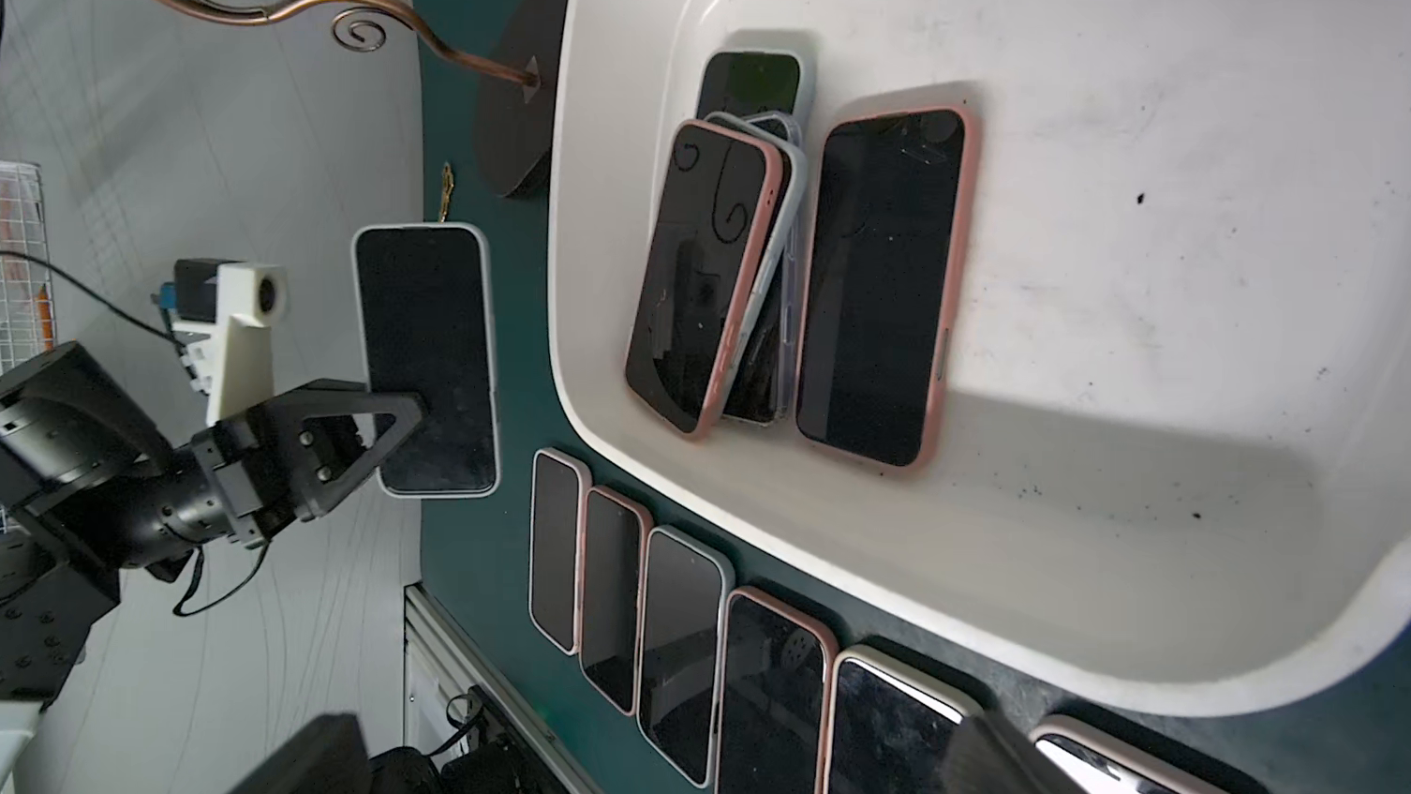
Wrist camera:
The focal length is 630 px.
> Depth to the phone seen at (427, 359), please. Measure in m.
roughly 0.350 m
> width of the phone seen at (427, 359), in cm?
roughly 7.0 cm
